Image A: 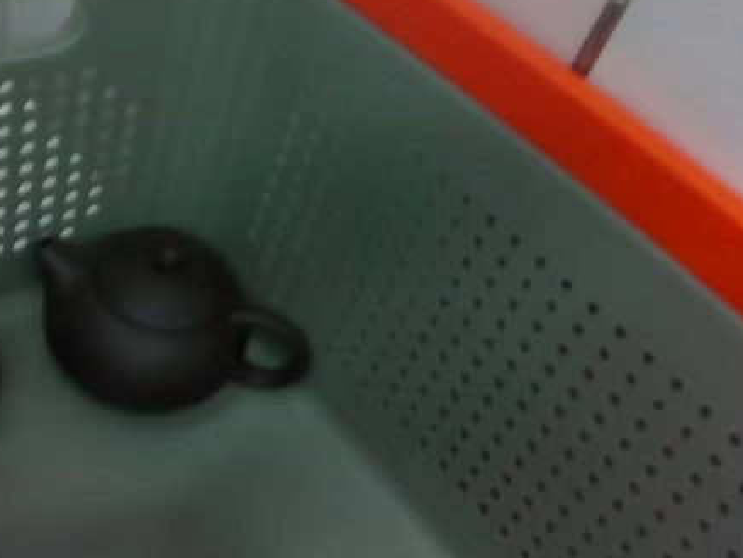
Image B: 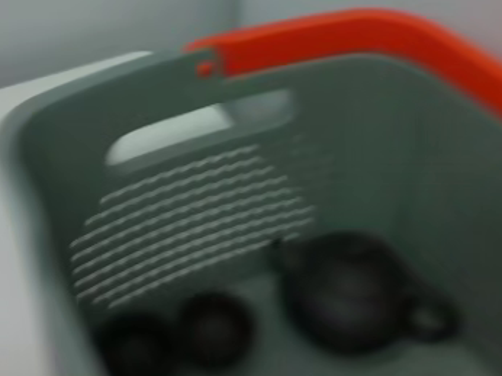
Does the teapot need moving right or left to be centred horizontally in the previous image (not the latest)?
Right.
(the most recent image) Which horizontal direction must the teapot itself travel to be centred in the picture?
Left.
